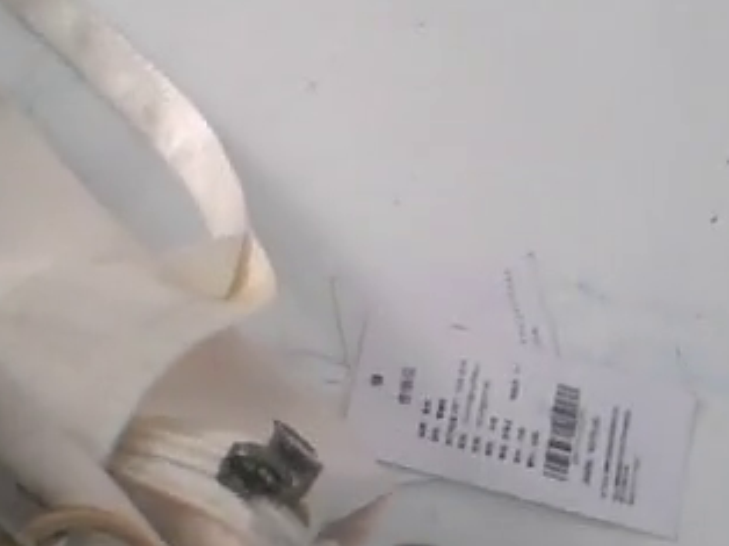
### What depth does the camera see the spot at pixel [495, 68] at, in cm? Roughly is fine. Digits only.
41

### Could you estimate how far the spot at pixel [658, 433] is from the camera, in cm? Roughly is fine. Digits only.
38

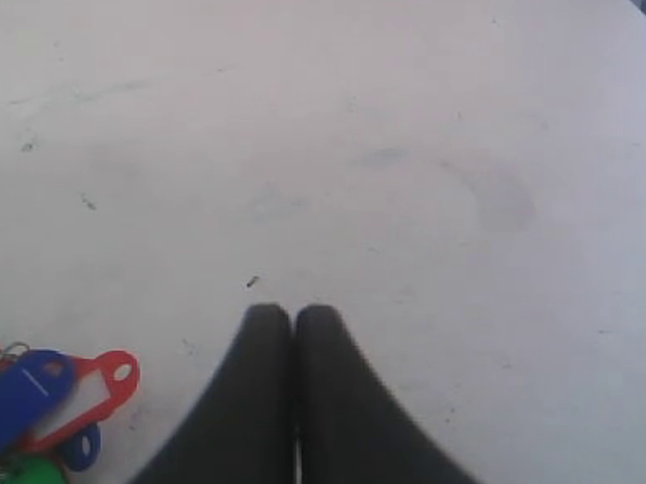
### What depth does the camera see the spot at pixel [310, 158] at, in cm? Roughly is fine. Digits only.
44

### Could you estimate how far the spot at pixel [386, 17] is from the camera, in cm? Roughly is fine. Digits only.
56

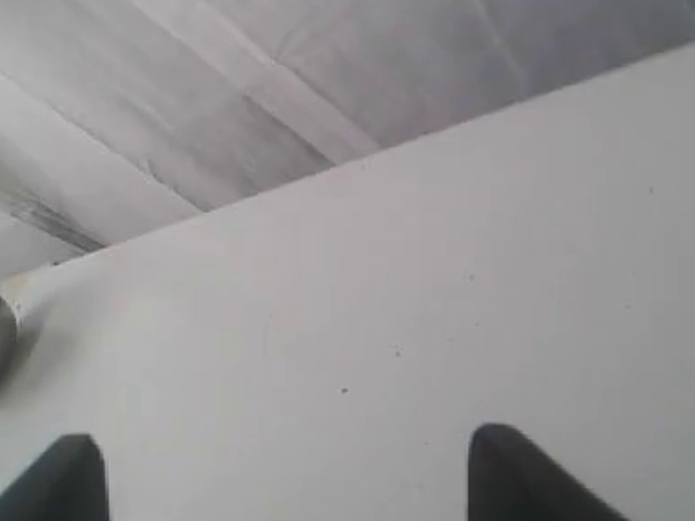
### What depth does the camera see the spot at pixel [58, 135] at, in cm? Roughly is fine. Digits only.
90

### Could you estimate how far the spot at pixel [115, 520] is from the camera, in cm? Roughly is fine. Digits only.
61

